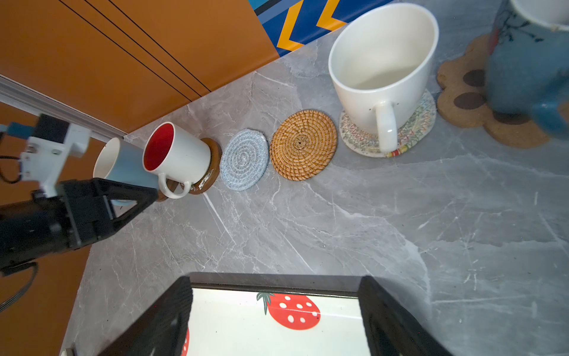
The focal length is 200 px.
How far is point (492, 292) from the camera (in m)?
0.167
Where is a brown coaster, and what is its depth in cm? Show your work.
Location: (305, 137)
Edge pixels: (281, 174), (326, 115)
Size in pixels = √((326 − 281)² + (174 − 115)²) = 74 px
Physical size ≈ 10.6 cm
Depth = focal length × physical size / size in pixels = 200 × 10.6 / 74 = 28.6 cm
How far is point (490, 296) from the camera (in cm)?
16.7
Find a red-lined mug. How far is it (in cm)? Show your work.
Location: (176, 156)
Edge pixels: (146, 144), (200, 179)
Size in pixels = √((200 − 146)² + (179 − 144)²) = 64 px
Physical size ≈ 11.0 cm
Depth = focal length × physical size / size in pixels = 200 × 11.0 / 64 = 34.4 cm
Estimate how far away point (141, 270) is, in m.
0.399
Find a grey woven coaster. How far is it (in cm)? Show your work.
Location: (244, 163)
Edge pixels: (237, 190), (252, 130)
Size in pixels = √((252 − 237)² + (190 − 130)²) = 62 px
Physical size ≈ 10.3 cm
Depth = focal length × physical size / size in pixels = 200 × 10.3 / 62 = 33.2 cm
